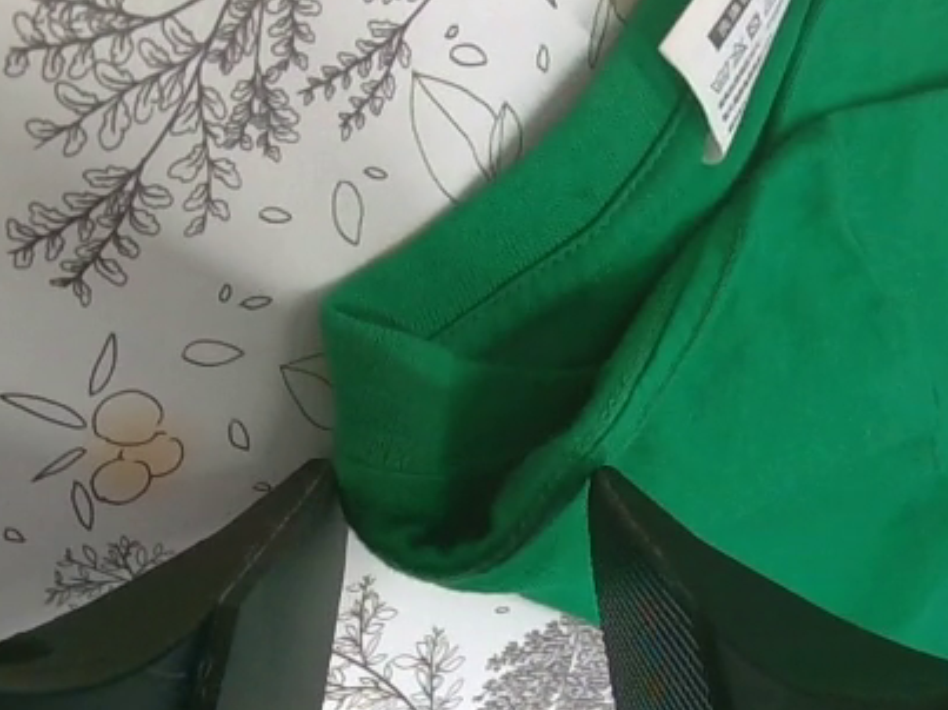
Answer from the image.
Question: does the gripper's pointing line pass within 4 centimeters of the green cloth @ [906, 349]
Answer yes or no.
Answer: No

